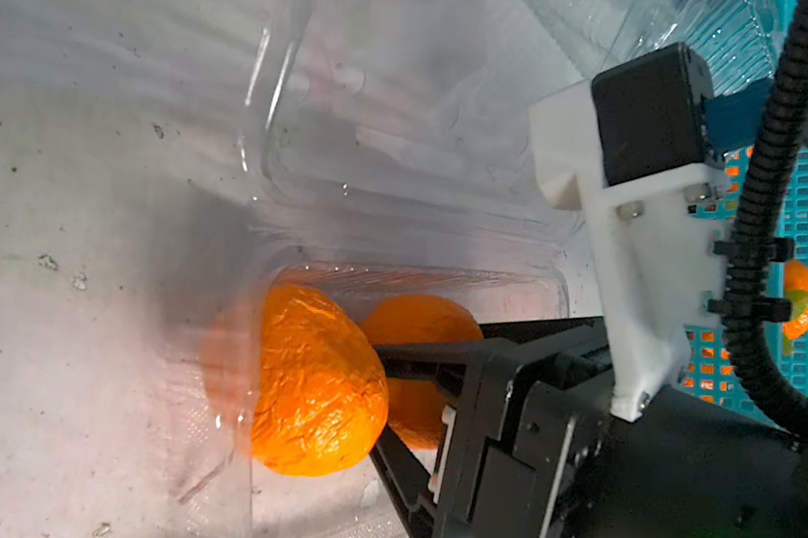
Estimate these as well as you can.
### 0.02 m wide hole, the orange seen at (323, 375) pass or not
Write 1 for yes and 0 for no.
0

